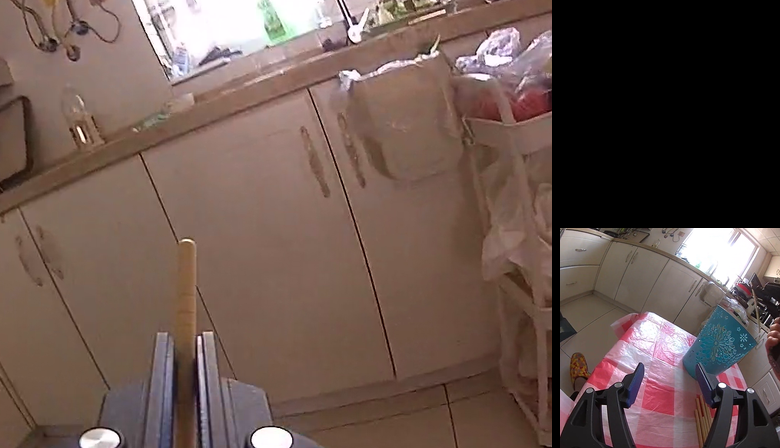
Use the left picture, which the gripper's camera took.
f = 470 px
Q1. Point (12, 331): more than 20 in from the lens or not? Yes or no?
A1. Yes

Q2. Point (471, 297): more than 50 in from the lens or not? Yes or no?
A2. No

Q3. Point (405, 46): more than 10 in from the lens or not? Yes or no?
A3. Yes

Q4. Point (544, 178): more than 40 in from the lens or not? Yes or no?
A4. No

